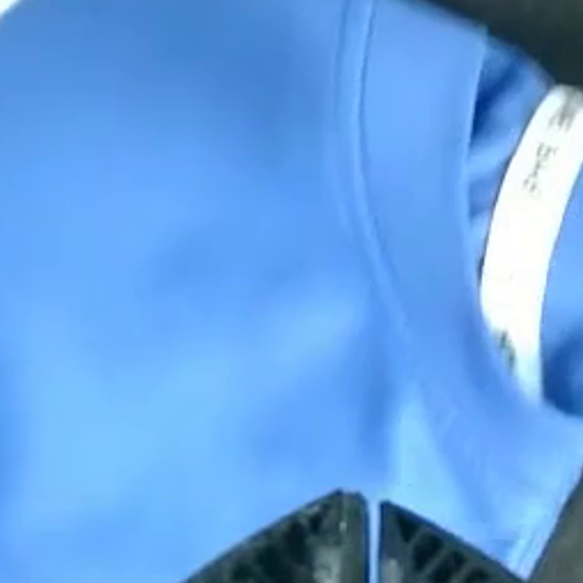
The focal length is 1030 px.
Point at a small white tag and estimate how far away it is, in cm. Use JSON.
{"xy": [570, 118], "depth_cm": 18.2}
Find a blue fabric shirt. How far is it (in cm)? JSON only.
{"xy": [83, 191], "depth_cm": 18.8}
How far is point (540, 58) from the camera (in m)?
0.193
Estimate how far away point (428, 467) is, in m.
0.195
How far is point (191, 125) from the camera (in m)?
0.186
